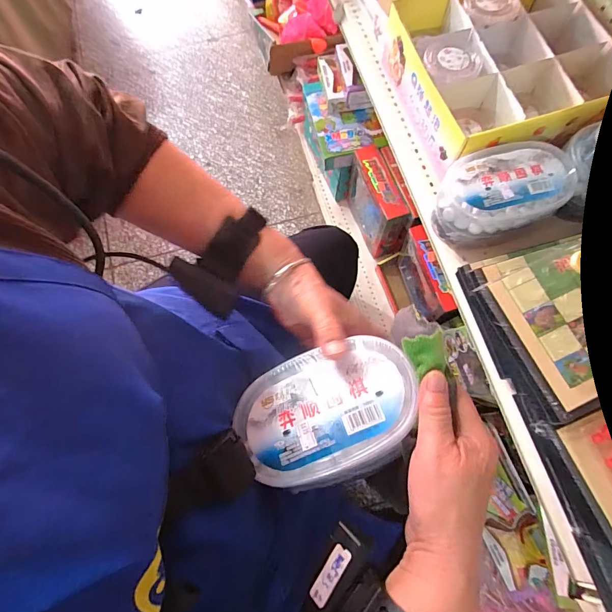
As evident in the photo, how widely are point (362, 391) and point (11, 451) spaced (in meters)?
0.212

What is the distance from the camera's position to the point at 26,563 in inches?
4.62

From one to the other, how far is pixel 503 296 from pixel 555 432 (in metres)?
0.139

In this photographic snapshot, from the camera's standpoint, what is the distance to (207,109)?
52.52 inches

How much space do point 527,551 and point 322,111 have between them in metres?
1.033

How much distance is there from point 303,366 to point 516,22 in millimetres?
562

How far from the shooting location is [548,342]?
0.354 metres

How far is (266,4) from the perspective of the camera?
3.861ft

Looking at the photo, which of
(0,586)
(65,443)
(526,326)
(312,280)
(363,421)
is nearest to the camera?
(0,586)

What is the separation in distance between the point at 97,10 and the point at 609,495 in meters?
2.237

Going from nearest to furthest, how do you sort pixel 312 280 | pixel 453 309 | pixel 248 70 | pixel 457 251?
pixel 312 280, pixel 457 251, pixel 453 309, pixel 248 70

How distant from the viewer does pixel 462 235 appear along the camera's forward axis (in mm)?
455

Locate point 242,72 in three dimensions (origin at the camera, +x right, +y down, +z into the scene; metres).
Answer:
(-0.239, -0.883, 1.375)

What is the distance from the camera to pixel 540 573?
2.120 feet

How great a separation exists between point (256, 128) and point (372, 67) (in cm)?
77.2

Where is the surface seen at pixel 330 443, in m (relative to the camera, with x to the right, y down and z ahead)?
(0.018, 0.102, 0.270)

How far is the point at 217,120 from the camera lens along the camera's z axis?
1310mm

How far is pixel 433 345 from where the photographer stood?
265mm

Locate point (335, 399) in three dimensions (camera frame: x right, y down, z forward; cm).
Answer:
(2.3, 7.3, 28.3)

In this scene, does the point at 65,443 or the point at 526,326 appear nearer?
the point at 65,443

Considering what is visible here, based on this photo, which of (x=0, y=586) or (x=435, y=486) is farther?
(x=435, y=486)

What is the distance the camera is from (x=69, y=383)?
156 mm

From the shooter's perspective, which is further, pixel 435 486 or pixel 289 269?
pixel 289 269
